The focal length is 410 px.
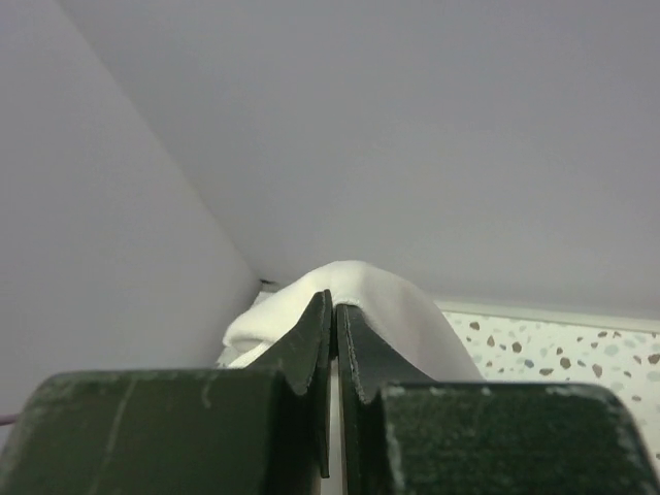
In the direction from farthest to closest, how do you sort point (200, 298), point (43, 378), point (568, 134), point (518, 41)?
point (200, 298) > point (43, 378) > point (568, 134) > point (518, 41)

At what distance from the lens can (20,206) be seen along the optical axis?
1.949 feet

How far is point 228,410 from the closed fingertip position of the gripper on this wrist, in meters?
0.118

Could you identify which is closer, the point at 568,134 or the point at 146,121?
the point at 568,134

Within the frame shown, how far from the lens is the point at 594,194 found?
497 mm

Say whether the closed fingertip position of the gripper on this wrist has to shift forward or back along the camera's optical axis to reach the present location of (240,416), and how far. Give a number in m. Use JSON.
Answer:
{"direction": "back", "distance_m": 0.118}

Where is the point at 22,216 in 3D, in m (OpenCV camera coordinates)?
(-0.470, -0.056, 0.596)

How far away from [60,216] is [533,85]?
0.695m

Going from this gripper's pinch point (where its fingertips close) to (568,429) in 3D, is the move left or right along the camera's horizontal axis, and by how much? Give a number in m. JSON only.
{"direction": "right", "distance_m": 0.019}

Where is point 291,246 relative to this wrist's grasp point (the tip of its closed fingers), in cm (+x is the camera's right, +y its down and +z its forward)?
(-9.7, -3.2, 70.3)

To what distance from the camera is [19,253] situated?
1.955 feet

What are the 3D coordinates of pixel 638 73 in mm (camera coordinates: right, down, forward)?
(291, -174, 388)

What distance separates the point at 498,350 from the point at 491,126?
14.19 inches

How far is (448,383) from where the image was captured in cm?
3.4

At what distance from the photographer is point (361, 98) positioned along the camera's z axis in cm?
52.6

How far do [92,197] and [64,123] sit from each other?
0.398 feet

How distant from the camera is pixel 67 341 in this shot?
0.656 m

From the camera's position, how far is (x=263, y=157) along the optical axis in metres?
0.683

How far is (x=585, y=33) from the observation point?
0.381m

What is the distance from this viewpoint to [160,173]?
2.570 feet

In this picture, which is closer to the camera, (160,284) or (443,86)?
(443,86)

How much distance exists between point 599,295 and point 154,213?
78.4 cm

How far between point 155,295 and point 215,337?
18.3 cm

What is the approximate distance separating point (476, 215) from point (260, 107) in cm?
35.9

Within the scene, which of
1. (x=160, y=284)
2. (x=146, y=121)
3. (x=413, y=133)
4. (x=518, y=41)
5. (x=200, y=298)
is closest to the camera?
(x=518, y=41)

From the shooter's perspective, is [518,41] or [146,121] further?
[146,121]

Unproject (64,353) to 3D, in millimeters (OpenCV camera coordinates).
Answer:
(-446, 162, 653)
